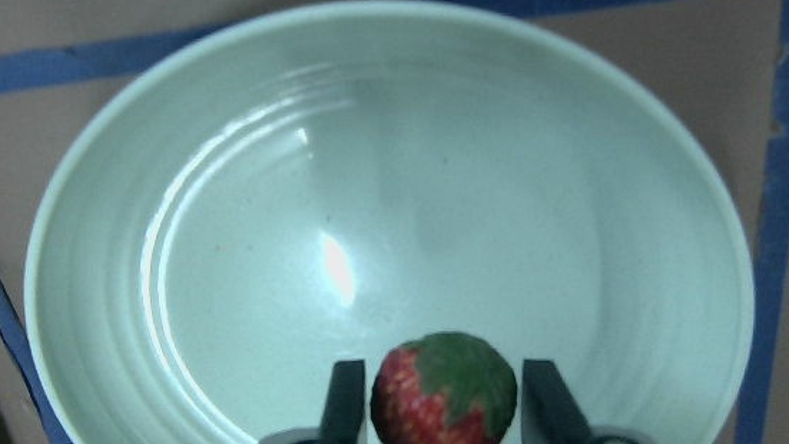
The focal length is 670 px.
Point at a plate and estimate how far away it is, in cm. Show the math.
Location: (350, 178)
Opposite edges: (30, 251), (739, 227)
Size in the image = sqrt((739 - 30)**2 + (251 - 227)**2) = 709 px
Physical size ~ 18.4 cm
Distance from the camera = focal length * physical size / size in the image = 670 * 18.4 / 709 = 17.4 cm
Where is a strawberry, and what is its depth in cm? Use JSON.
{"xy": [446, 391], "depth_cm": 14.5}
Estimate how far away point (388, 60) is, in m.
0.16
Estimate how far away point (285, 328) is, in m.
0.21
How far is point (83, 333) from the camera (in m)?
0.20
